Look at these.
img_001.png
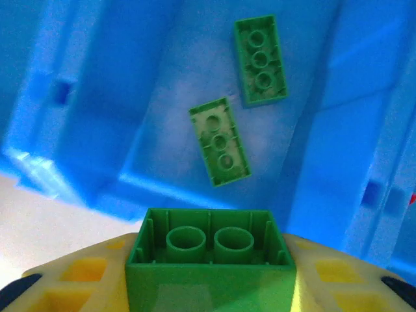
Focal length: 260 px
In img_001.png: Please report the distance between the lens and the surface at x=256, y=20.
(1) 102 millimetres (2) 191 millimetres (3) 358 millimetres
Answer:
(2) 191 millimetres
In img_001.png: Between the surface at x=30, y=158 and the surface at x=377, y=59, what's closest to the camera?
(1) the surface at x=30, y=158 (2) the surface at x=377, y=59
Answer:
(1) the surface at x=30, y=158
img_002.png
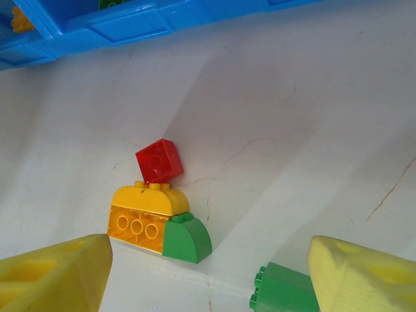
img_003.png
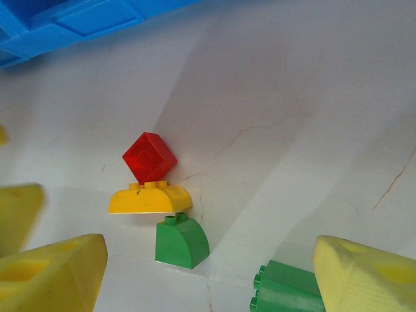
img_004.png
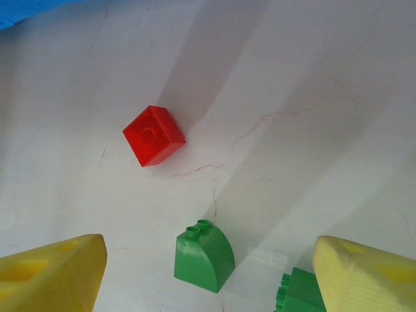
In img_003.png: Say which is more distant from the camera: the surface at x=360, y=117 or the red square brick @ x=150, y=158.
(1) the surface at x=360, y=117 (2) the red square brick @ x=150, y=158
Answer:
(2) the red square brick @ x=150, y=158
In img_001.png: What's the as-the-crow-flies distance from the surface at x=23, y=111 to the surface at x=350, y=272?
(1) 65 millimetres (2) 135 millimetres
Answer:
(2) 135 millimetres
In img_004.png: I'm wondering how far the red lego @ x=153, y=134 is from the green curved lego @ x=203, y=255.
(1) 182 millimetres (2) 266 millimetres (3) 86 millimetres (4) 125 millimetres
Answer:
(3) 86 millimetres
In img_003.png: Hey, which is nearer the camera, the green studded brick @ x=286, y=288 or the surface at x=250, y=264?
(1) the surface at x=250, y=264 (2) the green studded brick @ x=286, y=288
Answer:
(2) the green studded brick @ x=286, y=288
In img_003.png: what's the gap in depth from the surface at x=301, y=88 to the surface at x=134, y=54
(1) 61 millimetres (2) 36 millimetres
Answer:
(1) 61 millimetres
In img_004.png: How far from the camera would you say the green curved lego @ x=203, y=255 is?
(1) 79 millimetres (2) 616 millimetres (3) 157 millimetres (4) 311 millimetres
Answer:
(3) 157 millimetres
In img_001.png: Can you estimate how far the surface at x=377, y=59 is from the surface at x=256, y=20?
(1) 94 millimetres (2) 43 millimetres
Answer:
(1) 94 millimetres
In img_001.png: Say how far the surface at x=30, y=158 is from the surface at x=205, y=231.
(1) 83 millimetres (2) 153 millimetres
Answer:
(1) 83 millimetres
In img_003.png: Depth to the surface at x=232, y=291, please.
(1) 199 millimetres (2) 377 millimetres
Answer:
(1) 199 millimetres
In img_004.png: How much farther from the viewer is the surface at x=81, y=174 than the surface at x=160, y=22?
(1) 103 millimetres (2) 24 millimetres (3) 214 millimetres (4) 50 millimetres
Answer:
(4) 50 millimetres
